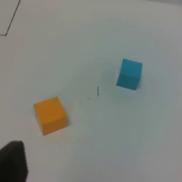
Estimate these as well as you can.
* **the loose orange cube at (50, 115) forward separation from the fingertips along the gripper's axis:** 9 inches
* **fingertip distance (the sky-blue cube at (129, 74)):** 13 inches
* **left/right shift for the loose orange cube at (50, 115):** Left 3 inches
